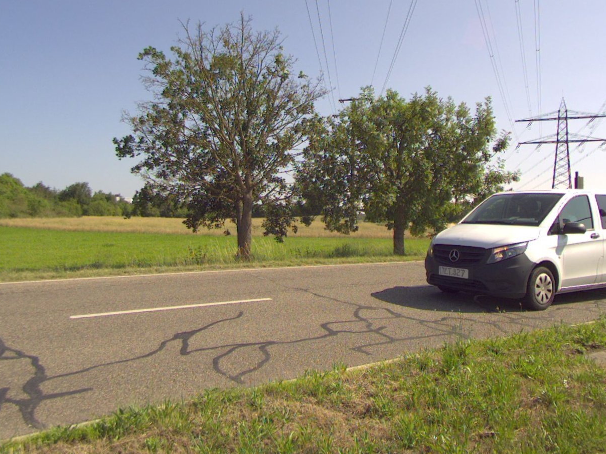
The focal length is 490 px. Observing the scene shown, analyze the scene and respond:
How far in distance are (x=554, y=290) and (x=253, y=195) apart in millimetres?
8770

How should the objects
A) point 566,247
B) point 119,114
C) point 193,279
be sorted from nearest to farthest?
point 566,247 < point 193,279 < point 119,114

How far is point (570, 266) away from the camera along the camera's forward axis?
8147 mm

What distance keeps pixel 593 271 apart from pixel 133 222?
54.1 m

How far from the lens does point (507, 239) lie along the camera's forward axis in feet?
25.7

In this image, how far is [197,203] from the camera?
15.0 metres

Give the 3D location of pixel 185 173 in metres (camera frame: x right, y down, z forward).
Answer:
(-3.55, -1.54, 14.67)

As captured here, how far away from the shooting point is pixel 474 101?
17.9 meters

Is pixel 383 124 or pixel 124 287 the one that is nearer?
pixel 124 287

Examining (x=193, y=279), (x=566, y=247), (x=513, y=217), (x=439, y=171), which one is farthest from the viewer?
(x=439, y=171)

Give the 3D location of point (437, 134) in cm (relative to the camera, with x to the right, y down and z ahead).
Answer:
(442, -297, 1650)

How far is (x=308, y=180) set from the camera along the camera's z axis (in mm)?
18889

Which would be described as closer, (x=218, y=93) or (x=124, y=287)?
(x=124, y=287)

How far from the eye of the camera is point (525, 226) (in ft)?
26.5

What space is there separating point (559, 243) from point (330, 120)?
9.79 meters

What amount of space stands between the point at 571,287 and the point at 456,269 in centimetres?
201

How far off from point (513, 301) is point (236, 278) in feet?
15.6

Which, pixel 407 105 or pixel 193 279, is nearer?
pixel 193 279

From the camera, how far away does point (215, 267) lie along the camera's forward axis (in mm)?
10746

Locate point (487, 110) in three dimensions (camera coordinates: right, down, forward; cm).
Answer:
(640, -390, 1736)

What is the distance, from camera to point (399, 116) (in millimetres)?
16284

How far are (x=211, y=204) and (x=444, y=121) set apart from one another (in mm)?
8217

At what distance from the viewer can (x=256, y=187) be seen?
15.3 m
